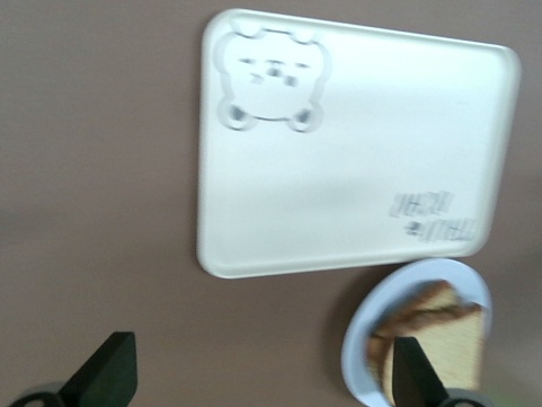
To reach the cream bear tray @ (353, 143) from the image centre, should the gripper move away from or towards the image's left edge?
away from
To drag the cream bear tray @ (353, 143) toward the middle of the image, which side of it do you hold, left or right?
left
